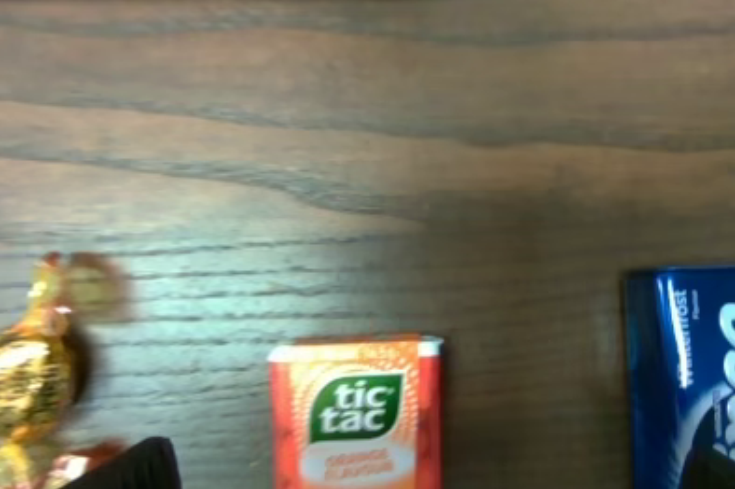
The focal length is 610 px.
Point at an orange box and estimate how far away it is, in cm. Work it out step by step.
Location: (357, 389)
Edges: (275, 464), (439, 464)
Size in pixels = 439 − 275 = 164 px
True size ≈ 3.5 cm
Depth = focal length × true size ÷ size in pixels = 610 × 3.5 ÷ 164 = 13.0 cm
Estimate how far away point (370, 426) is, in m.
0.129
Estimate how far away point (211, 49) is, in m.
0.150
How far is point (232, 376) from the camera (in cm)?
14.6
